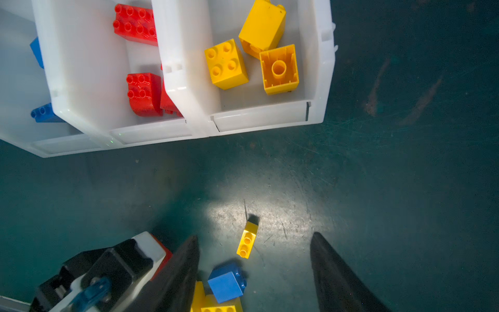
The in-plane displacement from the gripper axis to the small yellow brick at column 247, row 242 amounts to 1 millimeter left and 101 millimeters down.
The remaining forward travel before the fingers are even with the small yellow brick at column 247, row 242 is 75 millimeters.
